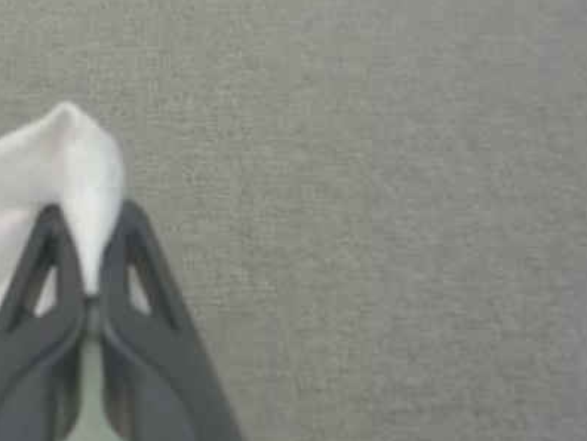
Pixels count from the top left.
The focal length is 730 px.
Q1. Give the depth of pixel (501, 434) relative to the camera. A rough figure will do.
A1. Approximately 24 centimeters

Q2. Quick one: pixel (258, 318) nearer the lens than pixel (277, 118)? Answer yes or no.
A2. Yes

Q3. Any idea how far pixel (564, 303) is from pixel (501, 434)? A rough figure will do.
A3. Approximately 6 centimeters

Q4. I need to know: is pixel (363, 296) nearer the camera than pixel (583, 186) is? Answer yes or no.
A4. Yes

